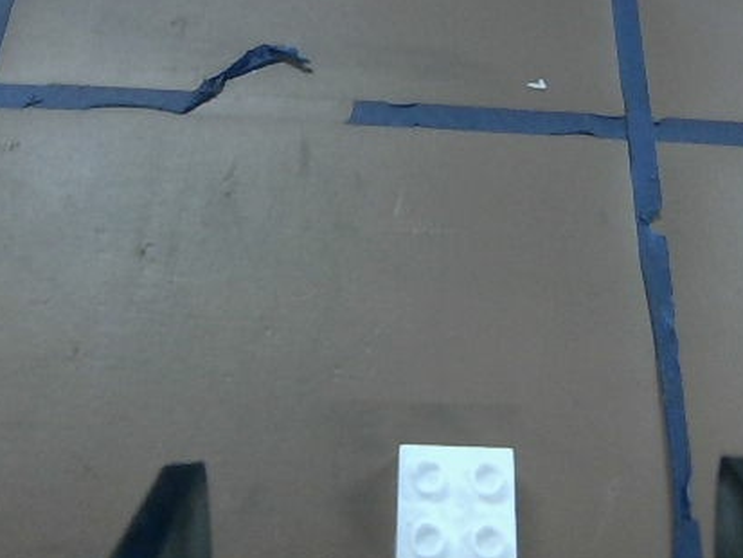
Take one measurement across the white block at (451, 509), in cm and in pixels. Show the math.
Real span ≈ 3.1 cm
Edge pixels: (399, 508), (516, 511)
Apparent span = √((516 - 399)² + (511 - 508)²) = 117 px
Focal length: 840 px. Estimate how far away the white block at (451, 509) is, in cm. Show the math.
Depth = focal length · real span / apparent span = 840 · 3.1 / 117 = 22.3 cm
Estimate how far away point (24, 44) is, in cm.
30.6
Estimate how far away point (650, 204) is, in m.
0.290
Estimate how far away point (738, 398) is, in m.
0.260
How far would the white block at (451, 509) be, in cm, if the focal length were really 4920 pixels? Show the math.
Depth = focal length · real span / apparent span = 4920 · 3.1 / 117 = 130.4 cm
